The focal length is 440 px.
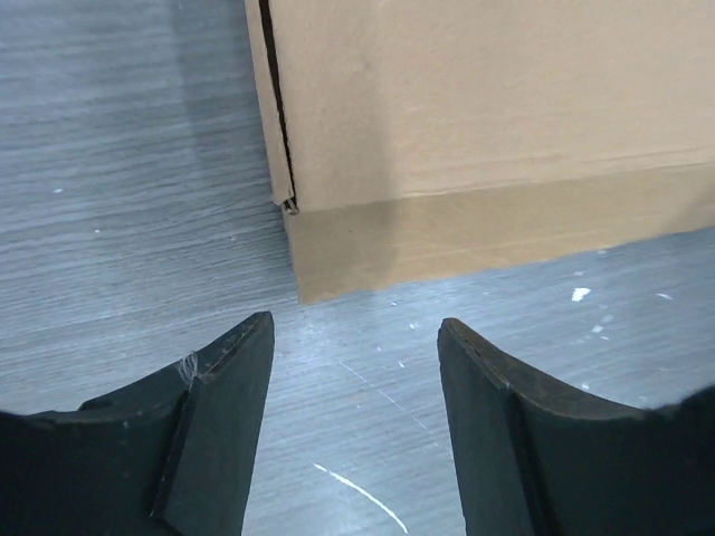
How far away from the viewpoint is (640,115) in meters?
0.172

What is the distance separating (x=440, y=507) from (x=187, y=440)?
0.782ft

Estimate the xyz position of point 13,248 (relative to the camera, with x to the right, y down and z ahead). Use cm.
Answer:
(-14.7, -0.9, 18.5)

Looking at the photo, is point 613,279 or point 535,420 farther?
point 613,279

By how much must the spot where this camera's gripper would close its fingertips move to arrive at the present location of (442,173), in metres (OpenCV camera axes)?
(0.033, -0.052, 0.008)

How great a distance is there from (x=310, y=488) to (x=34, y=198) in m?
0.198

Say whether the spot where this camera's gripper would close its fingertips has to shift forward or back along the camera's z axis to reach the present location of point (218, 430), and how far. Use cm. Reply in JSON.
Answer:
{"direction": "back", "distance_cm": 5.6}

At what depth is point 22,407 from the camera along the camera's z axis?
0.199m

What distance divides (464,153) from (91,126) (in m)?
0.154

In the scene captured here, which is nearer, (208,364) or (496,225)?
(208,364)

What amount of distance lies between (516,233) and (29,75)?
211mm

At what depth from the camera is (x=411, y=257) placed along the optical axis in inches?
7.36

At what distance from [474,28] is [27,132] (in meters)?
0.180

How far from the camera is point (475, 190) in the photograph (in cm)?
16.2

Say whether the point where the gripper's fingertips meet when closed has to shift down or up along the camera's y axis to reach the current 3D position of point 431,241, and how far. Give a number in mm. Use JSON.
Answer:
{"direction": "up", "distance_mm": 29}

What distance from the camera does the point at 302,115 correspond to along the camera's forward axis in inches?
5.62

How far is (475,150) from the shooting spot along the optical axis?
0.522 ft

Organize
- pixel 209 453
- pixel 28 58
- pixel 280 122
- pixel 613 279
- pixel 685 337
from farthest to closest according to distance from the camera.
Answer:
pixel 685 337 > pixel 613 279 > pixel 28 58 > pixel 280 122 > pixel 209 453

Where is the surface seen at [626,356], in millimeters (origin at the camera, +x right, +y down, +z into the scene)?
(172, 56, 278)

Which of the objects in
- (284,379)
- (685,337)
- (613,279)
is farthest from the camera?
(685,337)

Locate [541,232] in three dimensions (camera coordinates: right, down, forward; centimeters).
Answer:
(8.2, -1.7, 19.6)

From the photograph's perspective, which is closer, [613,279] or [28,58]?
[28,58]

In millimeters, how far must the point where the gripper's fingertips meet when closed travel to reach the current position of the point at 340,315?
77

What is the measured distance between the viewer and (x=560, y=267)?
0.826ft

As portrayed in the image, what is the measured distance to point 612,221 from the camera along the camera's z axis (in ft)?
0.665

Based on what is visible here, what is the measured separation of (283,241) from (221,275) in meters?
0.033

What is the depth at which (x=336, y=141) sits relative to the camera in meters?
0.147
